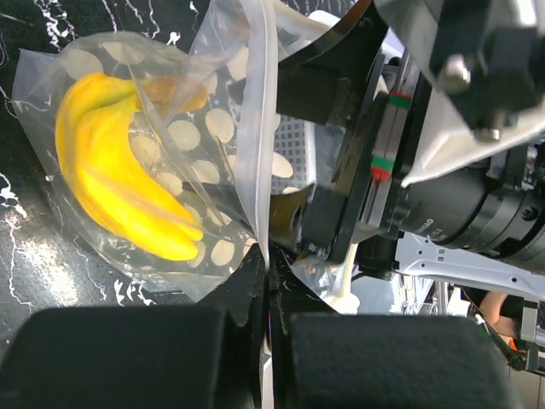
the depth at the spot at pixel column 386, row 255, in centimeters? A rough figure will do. Around 54 centimeters.
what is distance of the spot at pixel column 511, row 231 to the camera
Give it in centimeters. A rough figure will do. Around 13 centimeters.
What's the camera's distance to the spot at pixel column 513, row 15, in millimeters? Around 53 millimeters.
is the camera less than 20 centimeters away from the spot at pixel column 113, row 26 No.
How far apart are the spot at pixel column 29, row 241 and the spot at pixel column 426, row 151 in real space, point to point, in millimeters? Around 296 millimeters.
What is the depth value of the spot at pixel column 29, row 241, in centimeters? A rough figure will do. Around 26 centimeters.
